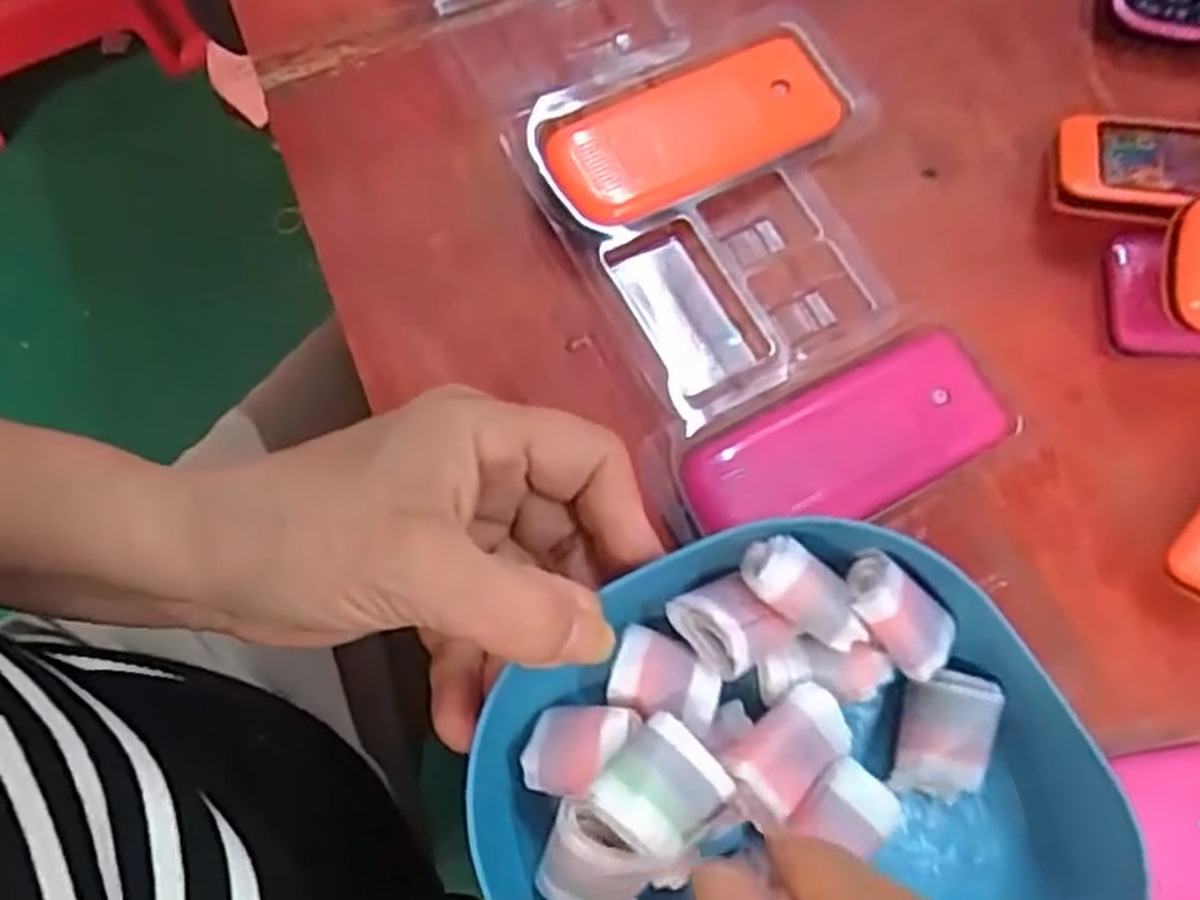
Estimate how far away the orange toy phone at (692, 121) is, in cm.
32.7
